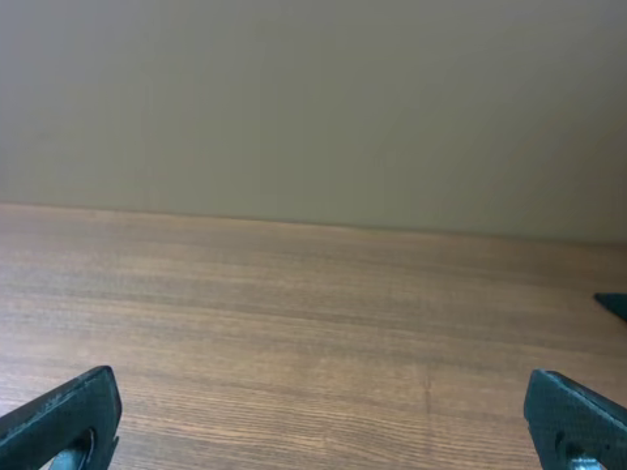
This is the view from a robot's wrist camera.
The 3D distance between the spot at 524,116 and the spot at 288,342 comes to 407 mm.
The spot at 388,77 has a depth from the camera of 523 mm.
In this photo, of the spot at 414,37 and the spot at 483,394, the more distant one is the spot at 414,37.
